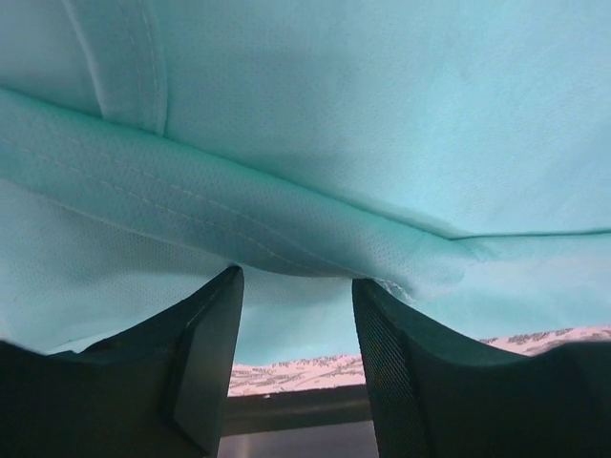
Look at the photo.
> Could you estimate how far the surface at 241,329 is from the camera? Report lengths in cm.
The surface at 241,329 sits about 17.2 centimeters away.
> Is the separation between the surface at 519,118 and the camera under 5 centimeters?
Nope.
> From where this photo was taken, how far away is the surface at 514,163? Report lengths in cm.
Approximately 12.8 centimeters.
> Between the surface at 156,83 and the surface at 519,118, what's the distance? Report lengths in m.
I'd say 0.106 meters.
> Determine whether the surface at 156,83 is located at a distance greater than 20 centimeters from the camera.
Nope.
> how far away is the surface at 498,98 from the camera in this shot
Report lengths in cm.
About 10.8 centimeters.
